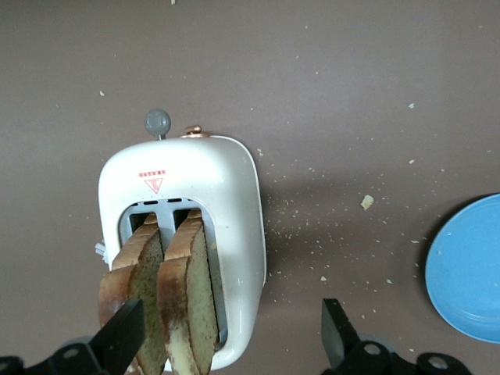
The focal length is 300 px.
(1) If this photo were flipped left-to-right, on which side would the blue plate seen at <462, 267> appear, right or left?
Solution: Left
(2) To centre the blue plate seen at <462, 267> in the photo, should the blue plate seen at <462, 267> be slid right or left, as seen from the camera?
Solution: Left
